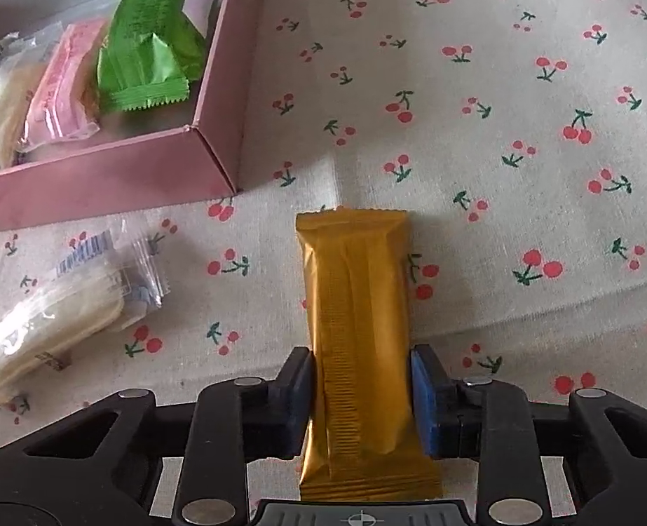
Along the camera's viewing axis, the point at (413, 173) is 8 in out.
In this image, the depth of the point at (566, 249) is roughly 7 in.
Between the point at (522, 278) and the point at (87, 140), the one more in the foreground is the point at (522, 278).
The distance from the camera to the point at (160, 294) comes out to 8 in.
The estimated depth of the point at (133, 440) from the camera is 3 in.
